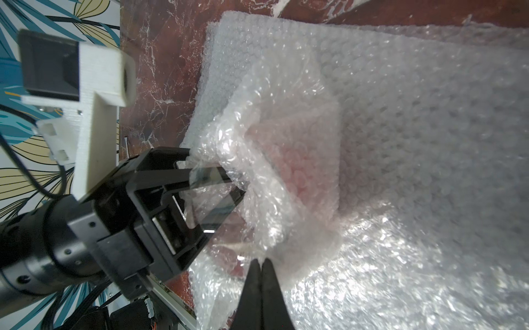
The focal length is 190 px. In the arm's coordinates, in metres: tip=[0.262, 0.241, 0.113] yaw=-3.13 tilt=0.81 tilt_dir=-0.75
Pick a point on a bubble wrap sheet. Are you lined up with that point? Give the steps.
Bubble wrap sheet: at (428, 266)
Going straight down, the gripper lands at: (323, 227)
Gap right in the image ≈ 0.071 m
Gap up in the image ≈ -0.013 m
Image right, in the arm's axes = (cos(yaw), sin(yaw)) = (cos(-3.13), sin(-3.13)) = (-1.000, -0.012)
Image up, in the arm's axes = (-sin(yaw), cos(yaw)) = (0.012, -1.000)
Move = gap right × image right + gap up × image up = 0.071 × (-1.000, -0.012) + (-0.013) × (0.012, -1.000) = (-0.071, 0.012) m
New position = tip + move = (0.262, 0.241) + (-0.071, 0.012) = (0.191, 0.253) m
Distance to move = √((-0.071)² + 0.012²) = 0.072 m
Lined up (within 0.02 m)? 0.072 ≥ 0.02, so no
